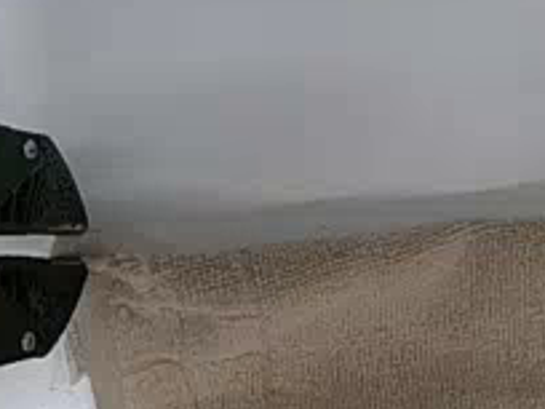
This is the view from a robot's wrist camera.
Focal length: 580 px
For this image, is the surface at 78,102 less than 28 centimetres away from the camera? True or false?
True
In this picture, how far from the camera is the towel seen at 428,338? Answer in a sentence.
Its depth is about 21.4 centimetres.
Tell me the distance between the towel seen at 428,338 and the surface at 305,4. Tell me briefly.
About 12.6 centimetres.
